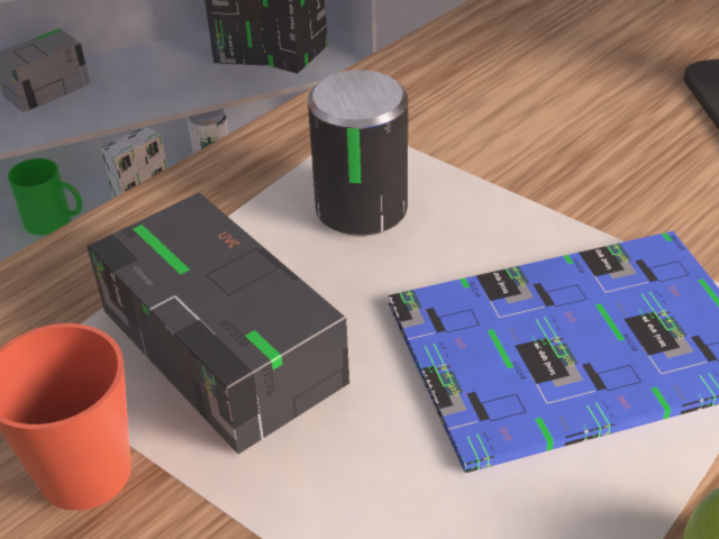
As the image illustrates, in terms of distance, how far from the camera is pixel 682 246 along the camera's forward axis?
780 millimetres

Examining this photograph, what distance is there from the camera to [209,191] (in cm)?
86.1

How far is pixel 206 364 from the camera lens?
630 mm

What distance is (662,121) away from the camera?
919 millimetres

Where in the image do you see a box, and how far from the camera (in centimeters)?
(221, 319), 65.8 centimeters

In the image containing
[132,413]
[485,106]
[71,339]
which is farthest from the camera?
[485,106]

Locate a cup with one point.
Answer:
(58,391)

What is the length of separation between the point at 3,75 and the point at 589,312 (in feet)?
4.031

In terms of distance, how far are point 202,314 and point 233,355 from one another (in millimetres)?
42

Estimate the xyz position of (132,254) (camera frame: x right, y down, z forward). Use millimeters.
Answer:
(-153, -10, 706)

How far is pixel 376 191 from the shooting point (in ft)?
2.558

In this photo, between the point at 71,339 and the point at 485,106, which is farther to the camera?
the point at 485,106

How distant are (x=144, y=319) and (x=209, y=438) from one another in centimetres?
8.9

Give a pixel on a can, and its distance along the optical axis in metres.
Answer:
[360,152], 0.752 metres

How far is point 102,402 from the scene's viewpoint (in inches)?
22.63

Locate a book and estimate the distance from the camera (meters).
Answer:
[579,348], 0.705 meters

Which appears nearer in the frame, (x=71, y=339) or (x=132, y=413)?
(x=71, y=339)

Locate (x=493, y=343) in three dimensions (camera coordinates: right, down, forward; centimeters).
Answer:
(9.2, 5.1, 71.2)

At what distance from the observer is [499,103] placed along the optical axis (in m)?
0.946

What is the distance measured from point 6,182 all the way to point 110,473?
140.5 cm

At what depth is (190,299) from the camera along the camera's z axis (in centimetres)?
67.3
